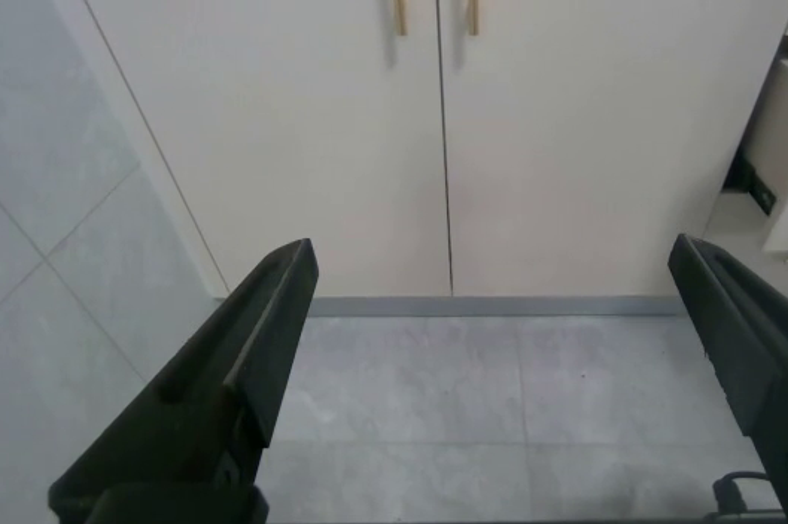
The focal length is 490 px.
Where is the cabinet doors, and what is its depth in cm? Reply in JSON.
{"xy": [581, 134], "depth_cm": 68.9}
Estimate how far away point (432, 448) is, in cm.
83.5
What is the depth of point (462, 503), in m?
0.766
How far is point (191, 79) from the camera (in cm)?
63.6
